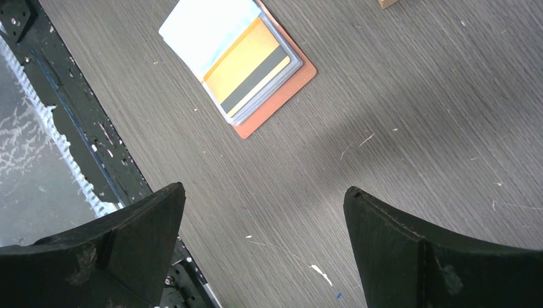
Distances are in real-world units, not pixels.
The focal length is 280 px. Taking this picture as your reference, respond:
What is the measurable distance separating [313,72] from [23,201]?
1.893 feet

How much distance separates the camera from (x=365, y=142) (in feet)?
0.817

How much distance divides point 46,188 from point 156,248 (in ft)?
1.594

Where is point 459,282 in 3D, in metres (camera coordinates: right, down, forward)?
(0.042, 0.028, 0.061)

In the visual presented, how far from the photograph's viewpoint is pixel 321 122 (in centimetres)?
26.2

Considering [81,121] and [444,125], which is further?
[81,121]

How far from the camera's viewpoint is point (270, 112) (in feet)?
0.910

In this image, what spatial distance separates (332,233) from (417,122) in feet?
0.426

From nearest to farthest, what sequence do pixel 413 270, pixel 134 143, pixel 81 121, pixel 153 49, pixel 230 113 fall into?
pixel 413 270, pixel 230 113, pixel 153 49, pixel 134 143, pixel 81 121

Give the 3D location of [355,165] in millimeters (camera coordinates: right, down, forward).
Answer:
(80, 7, 257)

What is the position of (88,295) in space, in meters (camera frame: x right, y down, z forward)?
(-0.047, 0.036, 0.071)

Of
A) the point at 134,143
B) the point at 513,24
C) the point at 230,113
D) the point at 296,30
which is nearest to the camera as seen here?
the point at 513,24

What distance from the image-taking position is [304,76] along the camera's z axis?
25.8cm

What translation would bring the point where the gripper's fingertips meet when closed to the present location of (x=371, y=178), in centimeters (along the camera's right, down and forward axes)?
(9.7, 0.1, 10.3)

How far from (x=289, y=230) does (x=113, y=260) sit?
0.757 feet

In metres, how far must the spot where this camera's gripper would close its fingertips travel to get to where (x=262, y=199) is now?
0.157

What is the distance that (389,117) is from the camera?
0.237m

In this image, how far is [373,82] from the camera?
23.7 centimetres

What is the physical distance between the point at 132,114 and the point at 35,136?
226 millimetres

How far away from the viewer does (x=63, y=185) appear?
1.461ft

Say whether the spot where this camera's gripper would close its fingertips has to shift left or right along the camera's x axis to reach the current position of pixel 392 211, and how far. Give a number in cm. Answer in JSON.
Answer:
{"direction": "right", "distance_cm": 5.0}

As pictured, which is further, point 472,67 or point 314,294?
point 314,294

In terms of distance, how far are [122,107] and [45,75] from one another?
0.163 metres

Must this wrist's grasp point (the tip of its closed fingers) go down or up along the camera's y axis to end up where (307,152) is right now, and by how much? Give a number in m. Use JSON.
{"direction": "up", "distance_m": 0.023}

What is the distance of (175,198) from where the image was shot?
0.138 meters

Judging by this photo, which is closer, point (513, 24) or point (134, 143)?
point (513, 24)

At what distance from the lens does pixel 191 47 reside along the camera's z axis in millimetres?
288
